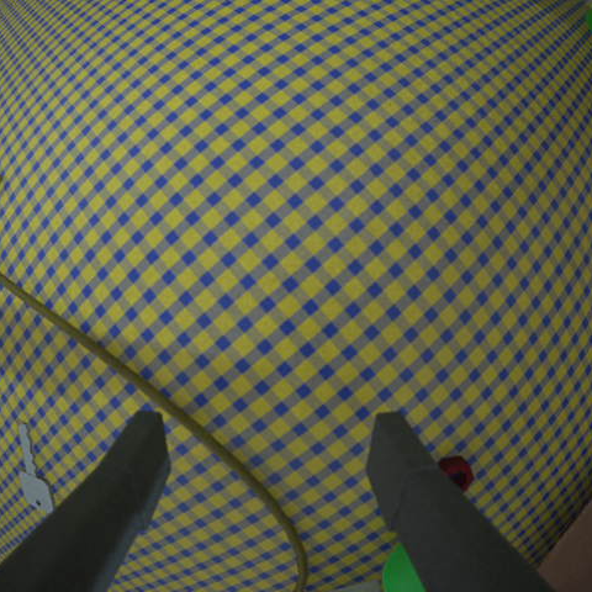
Looking down the gripper's axis, the fingertips are behind the key located at [30, 477] by 0.8 inches.
For pointing at the spot at pixel [194, 15], the required shift in the wrist image is up.
The gap from the gripper tips to the nut located at [454, 465] is around 3.0 inches.
Relative to my fingers, the key located at [30, 477] is on my left.
From the end effector fingertips to the spot at pixel [191, 459] it is 1.8 inches.
The lateral move that lines the hand up with the spot at pixel [194, 15] is 1.5 inches left.
In this camera frame, the fingers aim at the spot at pixel [47, 468] once they move down.
Along where the gripper points, the separation between its tips and the spot at pixel [194, 15] is 2.4 inches.
